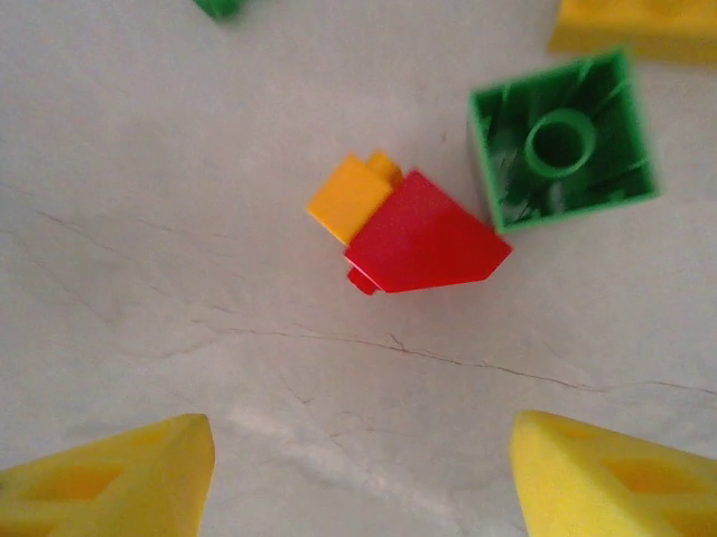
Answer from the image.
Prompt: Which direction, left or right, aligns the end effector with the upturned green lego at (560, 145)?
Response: Should be right.

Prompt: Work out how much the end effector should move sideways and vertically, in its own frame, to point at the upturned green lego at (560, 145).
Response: It's 1.8 in right and 2.1 in up in the gripper's frame.

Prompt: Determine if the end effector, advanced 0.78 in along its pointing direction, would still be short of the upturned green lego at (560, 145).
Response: Yes.

